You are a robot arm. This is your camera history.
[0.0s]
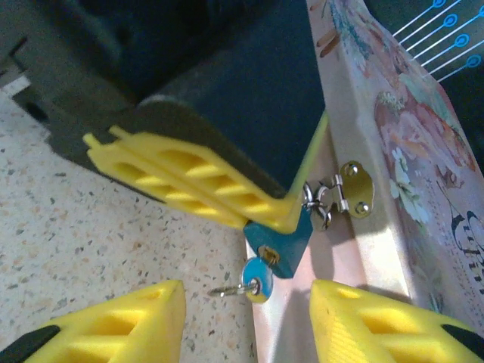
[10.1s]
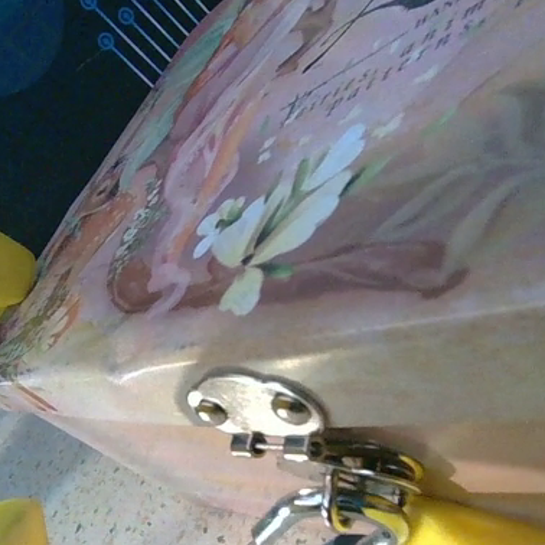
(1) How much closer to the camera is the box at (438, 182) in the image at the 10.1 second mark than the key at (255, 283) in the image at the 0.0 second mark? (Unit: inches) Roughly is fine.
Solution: 2 inches
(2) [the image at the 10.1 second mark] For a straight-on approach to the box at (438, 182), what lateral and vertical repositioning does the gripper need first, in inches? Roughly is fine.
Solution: 1 inch right, 2 inches up
